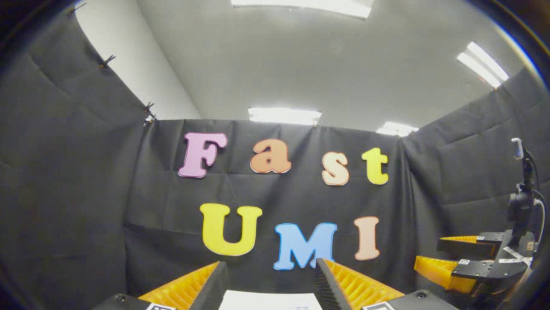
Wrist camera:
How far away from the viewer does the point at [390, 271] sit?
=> 866 mm
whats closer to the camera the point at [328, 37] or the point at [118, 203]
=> the point at [118, 203]
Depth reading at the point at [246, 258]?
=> 928 mm
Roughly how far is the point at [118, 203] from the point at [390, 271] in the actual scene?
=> 1772 mm
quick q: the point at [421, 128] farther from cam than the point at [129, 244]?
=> yes
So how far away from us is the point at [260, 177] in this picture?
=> 1150 mm
